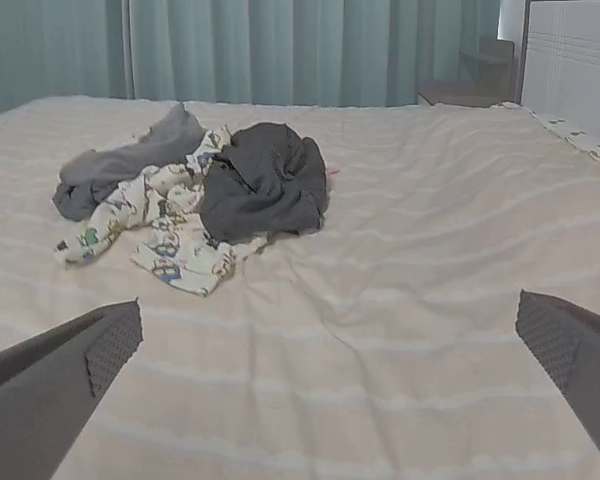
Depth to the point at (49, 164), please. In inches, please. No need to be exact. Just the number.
35

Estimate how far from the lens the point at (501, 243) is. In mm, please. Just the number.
552

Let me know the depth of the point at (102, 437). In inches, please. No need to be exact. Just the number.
14

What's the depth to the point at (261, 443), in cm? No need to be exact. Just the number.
36

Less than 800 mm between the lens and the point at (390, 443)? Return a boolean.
True

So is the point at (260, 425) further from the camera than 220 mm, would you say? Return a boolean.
True

